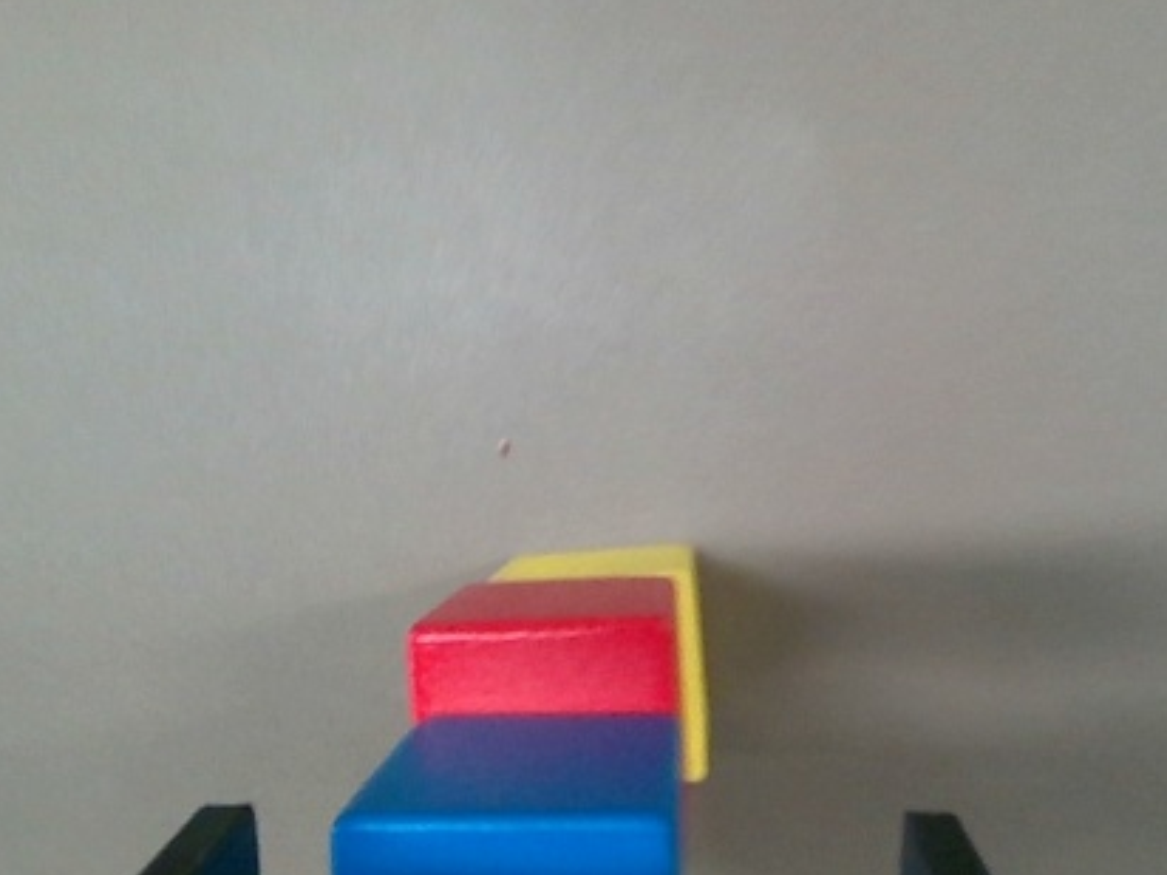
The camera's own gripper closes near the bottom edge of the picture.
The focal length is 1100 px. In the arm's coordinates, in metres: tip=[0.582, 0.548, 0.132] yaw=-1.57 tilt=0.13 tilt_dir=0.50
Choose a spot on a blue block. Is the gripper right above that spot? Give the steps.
Blue block: pixel (502, 856)
Spot straight below the gripper: (592, 842)
Error right in the image ≈ -0.012 m
Error up in the image ≈ 0.002 m
Image right, in the arm's axes = (cos(yaw), sin(yaw)) = (cos(-1.57), sin(-1.57)) = (0.001, -1.000)
Image up, in the arm's axes = (-sin(yaw), cos(yaw)) = (1.000, 0.001)
Move = error right * image right + error up * image up = -0.012 * (0.001, -1.000) + 0.002 * (1.000, 0.001) = (0.002, 0.012) m
Goal = tip + move = (0.582, 0.548) + (0.002, 0.012) = (0.584, 0.560) m
Length of the move = sqrt(0.002^2 + 0.012^2) = 0.012 m
Lined up (within 0.02 m)? 0.012 < 0.02, so yes
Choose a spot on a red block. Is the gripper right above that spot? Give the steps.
Red block: pixel (508, 644)
Spot straight below the gripper: (592, 842)
Error right in the image ≈ -0.020 m
Error up in the image ≈ 0.022 m
Image right, in the arm's axes = (cos(yaw), sin(yaw)) = (cos(-1.57), sin(-1.57)) = (0.001, -1.000)
Image up, in the arm's axes = (-sin(yaw), cos(yaw)) = (1.000, 0.001)
Move = error right * image right + error up * image up = -0.020 * (0.001, -1.000) + 0.022 * (1.000, 0.001) = (0.022, 0.020) m
Goal = tip + move = (0.582, 0.548) + (0.022, 0.020) = (0.604, 0.568) m
Length of the move = sqrt(0.022^2 + 0.020^2) = 0.030 m
Lined up (within 0.02 m)? 0.030 >= 0.02, so no
